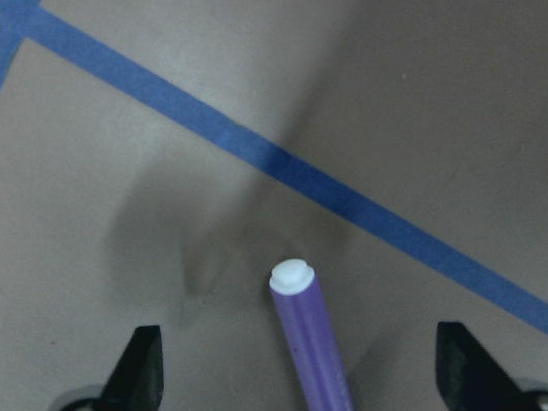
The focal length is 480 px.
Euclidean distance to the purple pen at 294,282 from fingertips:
2.0 cm
